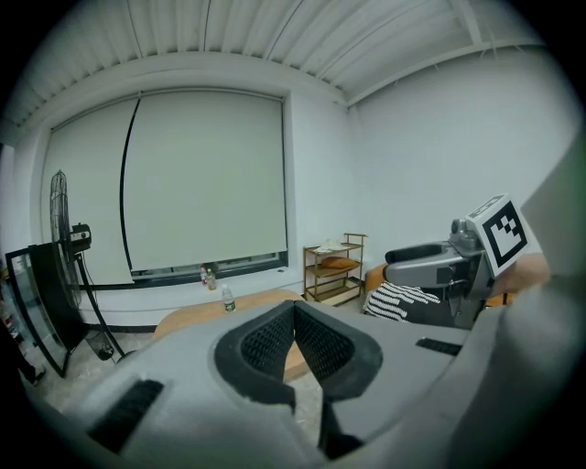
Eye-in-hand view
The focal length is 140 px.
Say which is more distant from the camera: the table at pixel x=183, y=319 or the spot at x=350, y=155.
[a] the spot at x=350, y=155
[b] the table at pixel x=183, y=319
a
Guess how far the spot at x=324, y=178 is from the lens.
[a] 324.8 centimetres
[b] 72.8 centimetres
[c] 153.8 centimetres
c
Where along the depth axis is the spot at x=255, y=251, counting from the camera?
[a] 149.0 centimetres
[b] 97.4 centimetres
a
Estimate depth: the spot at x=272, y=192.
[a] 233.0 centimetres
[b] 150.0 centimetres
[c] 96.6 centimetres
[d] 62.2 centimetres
b
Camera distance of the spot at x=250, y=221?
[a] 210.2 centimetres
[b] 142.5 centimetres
b
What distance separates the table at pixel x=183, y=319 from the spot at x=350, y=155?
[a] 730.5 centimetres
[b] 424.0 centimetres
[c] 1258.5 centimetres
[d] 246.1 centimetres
d
